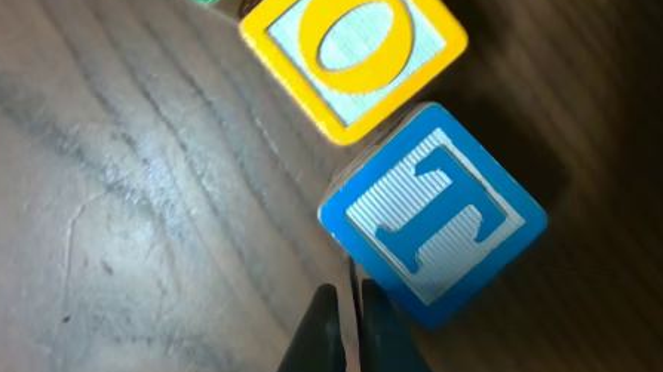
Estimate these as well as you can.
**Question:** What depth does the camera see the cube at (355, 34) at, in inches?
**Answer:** around 3 inches

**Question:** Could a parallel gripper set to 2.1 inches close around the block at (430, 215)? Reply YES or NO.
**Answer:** YES

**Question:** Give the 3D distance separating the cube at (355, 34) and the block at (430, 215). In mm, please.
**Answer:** around 34 millimeters

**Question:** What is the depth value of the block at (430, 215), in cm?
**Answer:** around 8 centimeters

